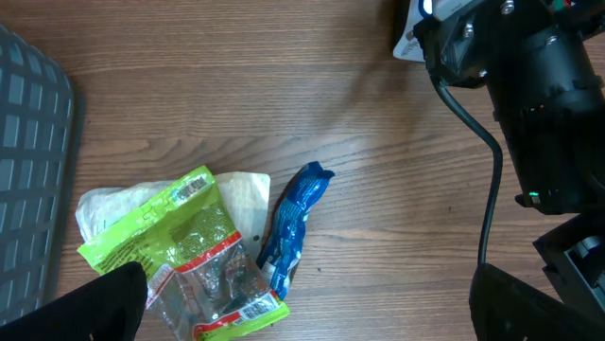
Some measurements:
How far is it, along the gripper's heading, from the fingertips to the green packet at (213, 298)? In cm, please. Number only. 15.7
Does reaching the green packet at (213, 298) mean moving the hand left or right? left
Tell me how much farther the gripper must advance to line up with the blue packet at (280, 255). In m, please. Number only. 0.199
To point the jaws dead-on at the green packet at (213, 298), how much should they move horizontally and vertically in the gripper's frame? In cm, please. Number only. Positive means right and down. (-9.4, 18.6)
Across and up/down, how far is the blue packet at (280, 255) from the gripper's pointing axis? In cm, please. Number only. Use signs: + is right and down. (-2.7, 16.5)
